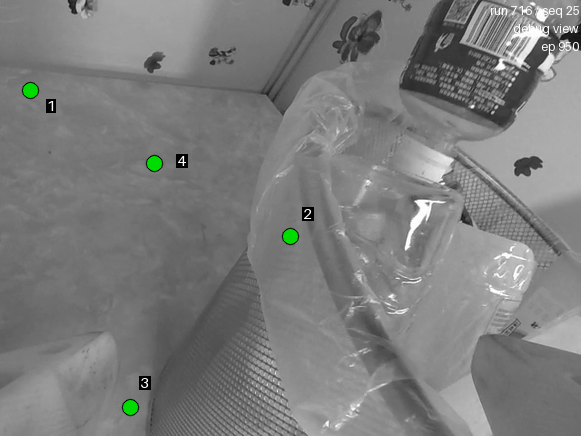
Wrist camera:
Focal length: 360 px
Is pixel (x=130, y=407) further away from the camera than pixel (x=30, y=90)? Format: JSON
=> {"estimate": false}
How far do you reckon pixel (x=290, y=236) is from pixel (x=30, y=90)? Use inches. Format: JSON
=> {"estimate_in": 19.2}
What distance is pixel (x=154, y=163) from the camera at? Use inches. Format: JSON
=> {"estimate_in": 19.2}
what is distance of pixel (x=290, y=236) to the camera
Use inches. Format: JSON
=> {"estimate_in": 5.0}
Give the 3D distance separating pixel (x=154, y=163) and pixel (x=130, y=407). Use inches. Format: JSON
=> {"estimate_in": 12.1}
